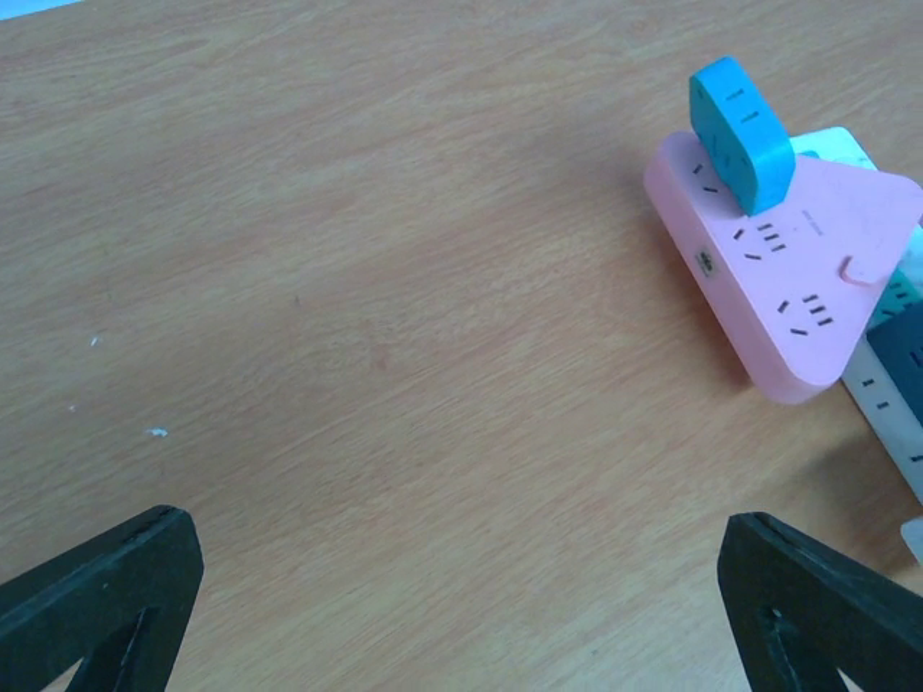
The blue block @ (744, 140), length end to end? From one end to the other, the blue block @ (744, 140) is roughly 7.2 cm.
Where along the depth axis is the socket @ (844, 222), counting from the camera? From the lens, the socket @ (844, 222) is about 27.5 cm away.
